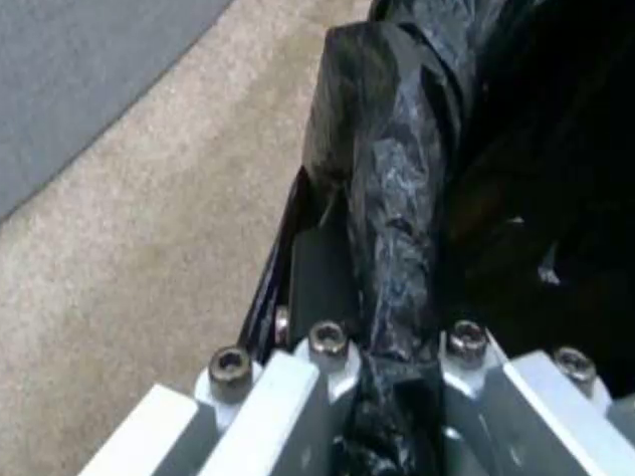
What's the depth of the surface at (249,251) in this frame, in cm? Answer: about 47.3 centimetres
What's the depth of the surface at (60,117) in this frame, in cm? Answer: about 45.7 centimetres
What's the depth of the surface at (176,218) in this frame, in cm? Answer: about 48.1 centimetres
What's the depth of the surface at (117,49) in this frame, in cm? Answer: about 47.2 centimetres
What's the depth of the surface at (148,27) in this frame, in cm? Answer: about 49.6 centimetres
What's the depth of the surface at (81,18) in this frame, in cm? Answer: about 42.5 centimetres
